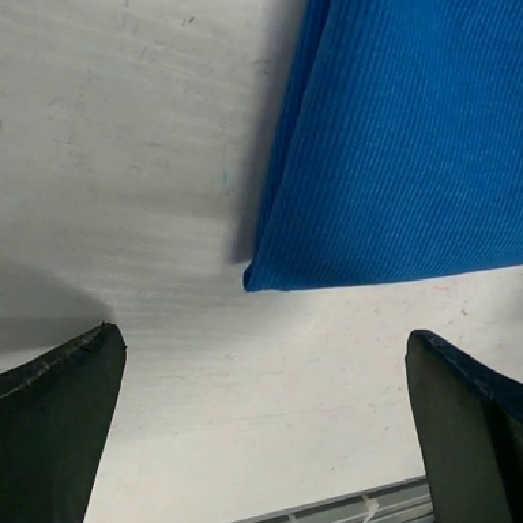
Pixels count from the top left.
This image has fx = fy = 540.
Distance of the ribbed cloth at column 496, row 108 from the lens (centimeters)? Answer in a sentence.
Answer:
The distance between the lens and the ribbed cloth at column 496, row 108 is 13.3 cm.
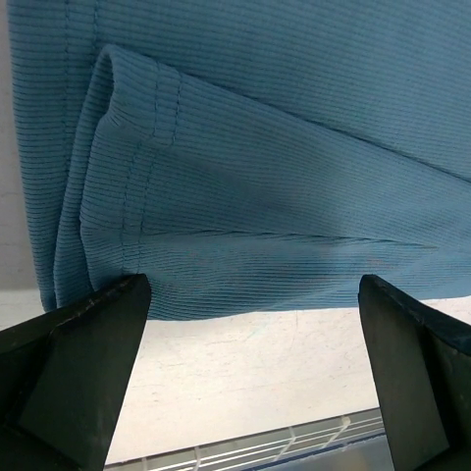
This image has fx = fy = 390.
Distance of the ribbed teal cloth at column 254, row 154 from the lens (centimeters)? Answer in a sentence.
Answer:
The distance between the lens and the ribbed teal cloth at column 254, row 154 is 12.0 cm.
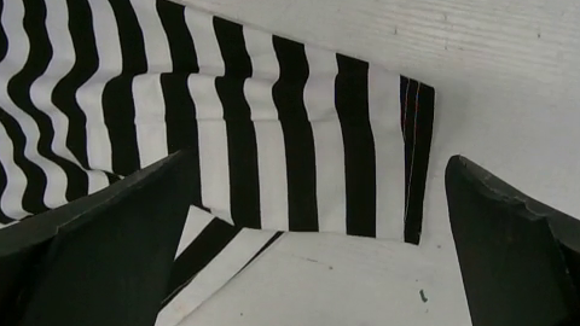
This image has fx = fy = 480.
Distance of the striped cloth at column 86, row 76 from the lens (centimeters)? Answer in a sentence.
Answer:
The distance between the lens and the striped cloth at column 86, row 76 is 34.6 cm.
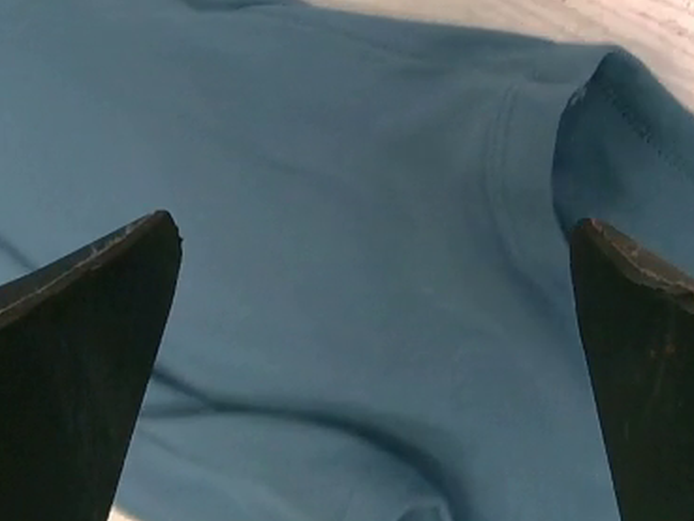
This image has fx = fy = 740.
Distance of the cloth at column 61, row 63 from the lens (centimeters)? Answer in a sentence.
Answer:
The distance between the lens and the cloth at column 61, row 63 is 30.6 cm.
